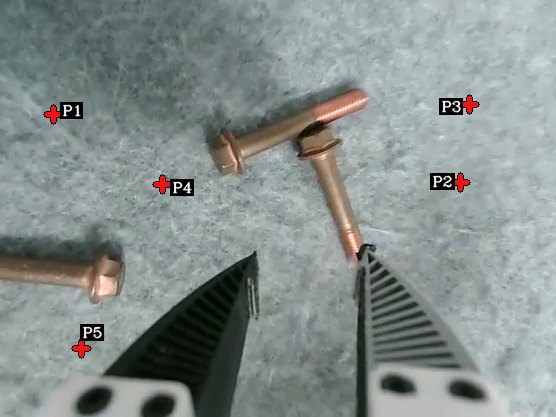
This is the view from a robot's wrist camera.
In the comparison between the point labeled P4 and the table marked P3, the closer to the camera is the point labeled P4.
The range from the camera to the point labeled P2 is 0.203 meters.
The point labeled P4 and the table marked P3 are 0.155 meters apart.
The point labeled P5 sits 0.165 meters from the camera.
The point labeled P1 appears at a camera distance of 0.151 meters.
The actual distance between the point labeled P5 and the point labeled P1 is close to 0.096 meters.
